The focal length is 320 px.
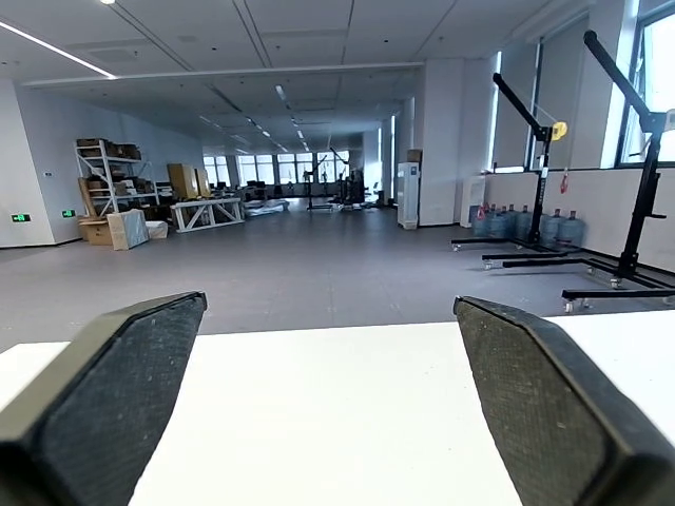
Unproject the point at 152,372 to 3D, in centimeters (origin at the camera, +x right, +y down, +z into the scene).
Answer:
(-4.2, 2.2, 7.3)

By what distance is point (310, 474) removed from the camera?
23.7 cm

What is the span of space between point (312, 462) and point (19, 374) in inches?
14.58

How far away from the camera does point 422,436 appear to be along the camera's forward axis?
0.865ft

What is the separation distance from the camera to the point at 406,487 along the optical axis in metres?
0.225

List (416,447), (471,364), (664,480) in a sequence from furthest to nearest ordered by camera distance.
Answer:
(416,447) → (471,364) → (664,480)

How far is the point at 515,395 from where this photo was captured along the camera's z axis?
6.8 centimetres

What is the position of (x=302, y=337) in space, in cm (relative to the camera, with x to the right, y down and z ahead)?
(-4.6, 8.0, 41.6)

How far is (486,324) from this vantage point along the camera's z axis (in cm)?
8.2

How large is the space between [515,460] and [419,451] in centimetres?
21.0

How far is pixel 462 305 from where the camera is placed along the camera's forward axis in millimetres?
98

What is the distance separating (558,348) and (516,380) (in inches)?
0.46

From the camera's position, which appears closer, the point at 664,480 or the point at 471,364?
the point at 664,480

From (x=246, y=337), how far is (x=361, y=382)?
0.565 feet

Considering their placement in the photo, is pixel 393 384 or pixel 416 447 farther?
pixel 393 384

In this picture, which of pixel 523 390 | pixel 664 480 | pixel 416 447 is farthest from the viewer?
pixel 416 447

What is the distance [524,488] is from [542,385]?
0.076 feet

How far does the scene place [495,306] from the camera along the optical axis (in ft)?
0.272

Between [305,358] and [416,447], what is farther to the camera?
[305,358]

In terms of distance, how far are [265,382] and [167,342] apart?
0.276 meters

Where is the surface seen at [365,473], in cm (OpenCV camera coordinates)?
(2.1, 14.5, 23.6)

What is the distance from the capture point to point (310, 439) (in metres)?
0.267

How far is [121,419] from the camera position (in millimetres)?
62
